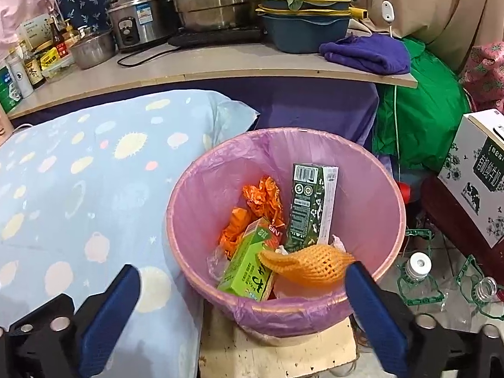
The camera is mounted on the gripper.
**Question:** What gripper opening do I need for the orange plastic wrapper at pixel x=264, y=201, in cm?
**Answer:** It measures about 4.6 centimetres.

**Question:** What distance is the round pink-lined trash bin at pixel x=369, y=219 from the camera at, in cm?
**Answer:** Approximately 29.5 centimetres.

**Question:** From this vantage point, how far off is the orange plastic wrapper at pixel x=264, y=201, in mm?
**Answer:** I'd say 380 millimetres.

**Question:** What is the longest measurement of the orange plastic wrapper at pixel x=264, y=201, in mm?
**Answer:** 66 millimetres or so.

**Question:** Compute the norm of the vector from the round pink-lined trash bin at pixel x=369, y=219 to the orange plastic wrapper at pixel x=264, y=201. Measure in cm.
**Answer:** They're about 15.0 centimetres apart.

